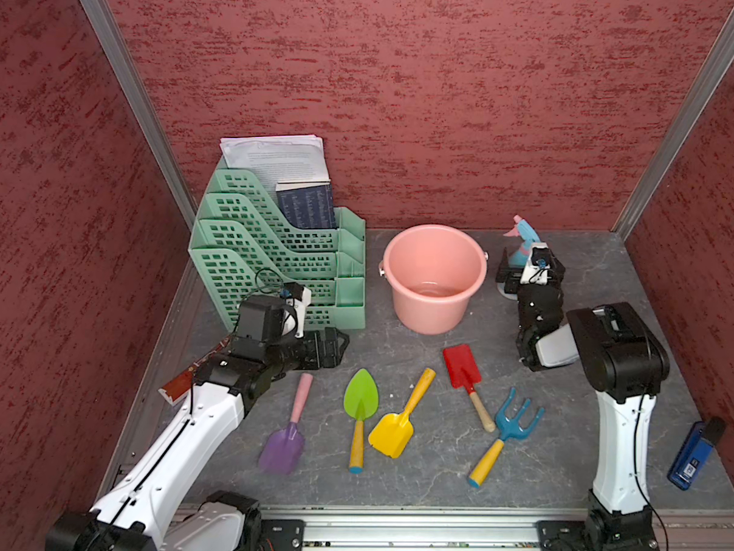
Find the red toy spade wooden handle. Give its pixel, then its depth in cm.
(465, 372), 96.2 cm
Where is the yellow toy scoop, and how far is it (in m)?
(391, 435), 0.869 m
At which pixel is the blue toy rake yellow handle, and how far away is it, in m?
(509, 430), 0.886 m
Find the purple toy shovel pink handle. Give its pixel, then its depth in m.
(279, 451), 0.850 m
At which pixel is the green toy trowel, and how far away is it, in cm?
(361, 392), 92.7 cm
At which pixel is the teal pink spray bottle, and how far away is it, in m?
(523, 228), 0.981 m
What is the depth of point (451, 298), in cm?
87.2
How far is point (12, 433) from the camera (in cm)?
65.5
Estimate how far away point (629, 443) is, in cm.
61.9
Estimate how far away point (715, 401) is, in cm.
91.0
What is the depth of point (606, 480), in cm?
65.7
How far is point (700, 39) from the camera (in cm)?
86.9
